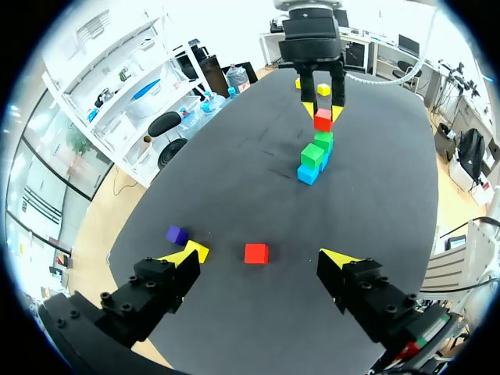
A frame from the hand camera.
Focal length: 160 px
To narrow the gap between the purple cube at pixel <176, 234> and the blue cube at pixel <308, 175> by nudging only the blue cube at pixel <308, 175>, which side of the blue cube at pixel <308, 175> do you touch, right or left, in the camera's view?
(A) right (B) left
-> (A) right
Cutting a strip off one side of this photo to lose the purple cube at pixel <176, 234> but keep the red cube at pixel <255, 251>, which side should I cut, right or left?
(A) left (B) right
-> (A) left
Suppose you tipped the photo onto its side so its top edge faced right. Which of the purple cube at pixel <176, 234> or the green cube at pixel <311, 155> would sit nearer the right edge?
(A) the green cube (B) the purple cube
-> (A) the green cube
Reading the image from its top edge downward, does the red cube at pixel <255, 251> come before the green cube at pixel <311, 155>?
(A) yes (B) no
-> (B) no
